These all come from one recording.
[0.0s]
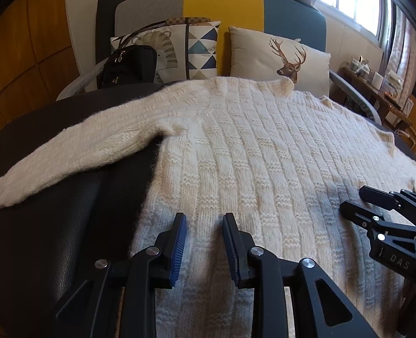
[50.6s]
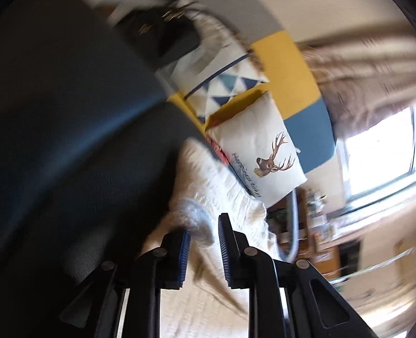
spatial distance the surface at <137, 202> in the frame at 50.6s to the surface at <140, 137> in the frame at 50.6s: 76 mm
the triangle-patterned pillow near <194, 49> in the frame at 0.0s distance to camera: 554 mm
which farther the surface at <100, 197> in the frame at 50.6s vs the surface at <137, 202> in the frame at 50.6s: the surface at <137, 202> in the frame at 50.6s
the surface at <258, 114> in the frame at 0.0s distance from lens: 216 mm
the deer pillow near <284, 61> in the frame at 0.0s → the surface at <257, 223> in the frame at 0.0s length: 713 mm
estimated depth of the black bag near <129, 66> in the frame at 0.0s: 510 mm
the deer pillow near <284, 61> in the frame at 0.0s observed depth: 555 mm
